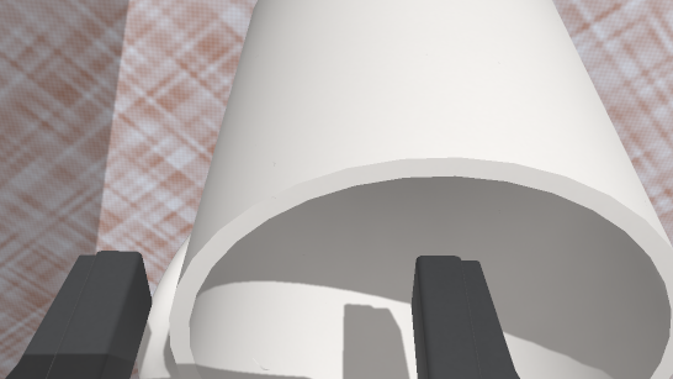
| side shift to align with the mug near (397, 98) | 18 mm to the right |
| gripper advance to level with the surface at (358, 309) | 25 mm |
| the surface at (358, 309) side relative to gripper (left/right) | Right |
